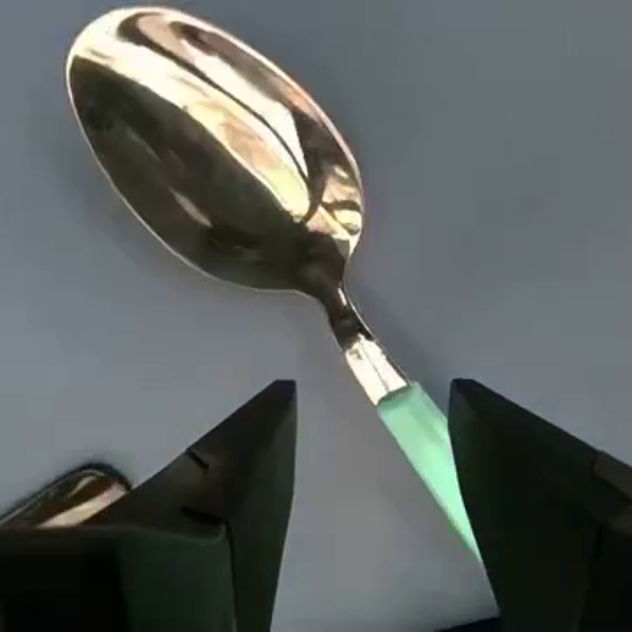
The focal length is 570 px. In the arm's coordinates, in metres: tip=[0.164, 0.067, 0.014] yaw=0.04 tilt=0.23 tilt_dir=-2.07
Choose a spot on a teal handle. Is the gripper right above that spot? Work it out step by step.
Teal handle: pixel (415, 430)
Where the gripper would land: (391, 345)
Offset right in the image ≈ 0.006 m
Offset up in the image ≈ -0.020 m
Image right, in the arm's axes = (cos(yaw), sin(yaw)) = (cos(0.04), sin(0.04)) = (0.999, 0.040)
Image up, in the arm's axes = (-sin(yaw), cos(yaw)) = (-0.040, 0.999)
Move = offset right × image right + offset up × image up = 0.006 × (0.999, 0.040) + (-0.020) × (-0.040, 0.999) = (0.007, -0.020) m
Goal = tip + move = (0.164, 0.067) + (0.007, -0.020) = (0.171, 0.047) m
Distance to move = √(0.007² + (-0.020)²) = 0.021 m
Lined up (within 0.02 m)? 0.021 ≥ 0.02, so no
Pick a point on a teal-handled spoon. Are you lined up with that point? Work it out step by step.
Teal-handled spoon: pixel (222, 150)
Where the gripper would land: (391, 345)
Offset right in the image ≈ -0.034 m
Offset up in the image ≈ 0.044 m
Image right, in the arm's axes = (cos(yaw), sin(yaw)) = (cos(0.04), sin(0.04)) = (0.999, 0.040)
Image up, in the arm's axes = (-sin(yaw), cos(yaw)) = (-0.040, 0.999)
Move = offset right × image right + offset up × image up = -0.034 × (0.999, 0.040) + 0.044 × (-0.040, 0.999) = (-0.036, 0.043) m
Goal = tip + move = (0.164, 0.067) + (-0.036, 0.043) = (0.128, 0.110) m
Distance to move = √((-0.036)² + 0.043²) = 0.056 m
Lined up (within 0.02 m)? 0.056 ≥ 0.02, so no
